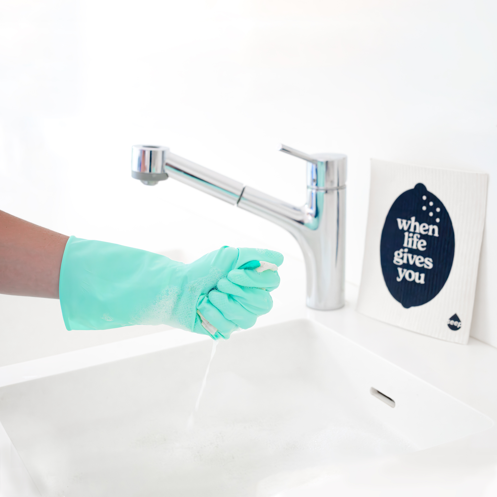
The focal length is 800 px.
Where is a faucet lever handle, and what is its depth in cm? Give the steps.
Pixel: (297, 153)
Endpoints: (280, 146), (317, 162)
Span in pixels = sqrt((317 - 280)^2 + (162 - 146)^2) = 40 px
Actual span: about 5.1 cm
Distance = focal length * actual span / span in pixels = 800 * 5.1 / 40 = 102.0 cm
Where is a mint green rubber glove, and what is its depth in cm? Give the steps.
Pixel: (164, 288)
Endpoints: (61, 286), (273, 288)
Span in pixels = sqrt((273 - 61)^2 + (288 - 286)^2) = 212 px
Actual span: about 23.4 cm
Distance = focal length * actual span / span in pixels = 800 * 23.4 / 212 = 88.3 cm
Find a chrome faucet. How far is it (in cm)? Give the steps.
Pixel: (295, 219)
Endpoints: (136, 145), (344, 245)
Span in pixels = sqrt((344 - 136)^2 + (245 - 145)^2) = 231 px
Actual span: about 30.6 cm
Distance = focal length * actual span / span in pixels = 800 * 30.6 / 231 = 106.0 cm
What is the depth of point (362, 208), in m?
1.156
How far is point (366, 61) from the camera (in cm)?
109.8
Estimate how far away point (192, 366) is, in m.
1.027
